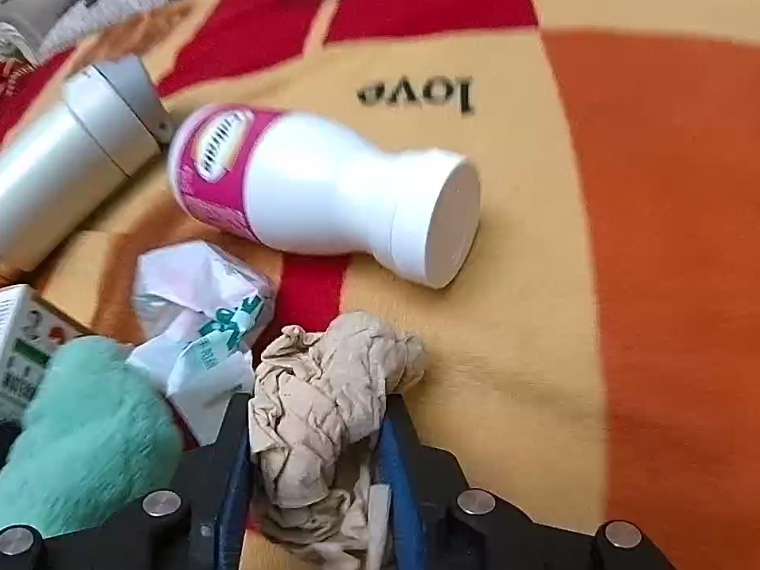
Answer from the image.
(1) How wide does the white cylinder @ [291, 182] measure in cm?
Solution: 4.3 centimeters
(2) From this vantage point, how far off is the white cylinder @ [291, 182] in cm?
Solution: 14.6 centimeters
